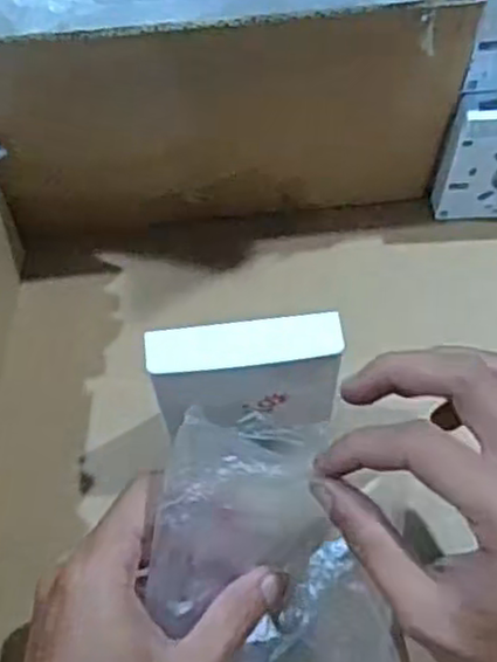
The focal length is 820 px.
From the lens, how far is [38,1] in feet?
1.404

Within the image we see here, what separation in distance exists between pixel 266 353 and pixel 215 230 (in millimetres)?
146

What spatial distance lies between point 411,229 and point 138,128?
175 mm

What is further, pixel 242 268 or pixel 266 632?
pixel 242 268

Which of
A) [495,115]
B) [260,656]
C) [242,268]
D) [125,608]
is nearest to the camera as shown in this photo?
[125,608]

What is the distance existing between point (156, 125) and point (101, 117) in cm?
3.1

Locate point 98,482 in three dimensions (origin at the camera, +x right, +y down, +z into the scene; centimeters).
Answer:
(-7.5, 7.5, 41.4)

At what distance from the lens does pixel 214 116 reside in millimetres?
453

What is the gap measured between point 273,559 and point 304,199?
22.1 centimetres

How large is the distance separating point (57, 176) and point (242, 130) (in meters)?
0.108

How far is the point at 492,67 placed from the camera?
0.421 metres

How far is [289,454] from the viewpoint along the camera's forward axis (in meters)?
0.360

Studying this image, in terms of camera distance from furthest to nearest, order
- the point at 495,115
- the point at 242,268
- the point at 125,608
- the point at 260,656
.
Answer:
the point at 242,268, the point at 495,115, the point at 260,656, the point at 125,608

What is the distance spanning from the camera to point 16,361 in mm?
444

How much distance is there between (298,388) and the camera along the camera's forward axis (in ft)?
1.268

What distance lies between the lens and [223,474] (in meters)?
0.326

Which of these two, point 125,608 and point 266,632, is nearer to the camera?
point 125,608

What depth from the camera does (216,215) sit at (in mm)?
482

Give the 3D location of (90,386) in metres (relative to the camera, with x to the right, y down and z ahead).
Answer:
(-0.085, 0.029, 0.441)

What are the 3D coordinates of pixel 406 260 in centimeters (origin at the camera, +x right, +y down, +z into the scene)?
(9.3, -4.2, 48.3)

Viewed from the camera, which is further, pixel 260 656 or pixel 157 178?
pixel 157 178

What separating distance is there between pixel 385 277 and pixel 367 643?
20.5cm

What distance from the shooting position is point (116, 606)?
320 mm
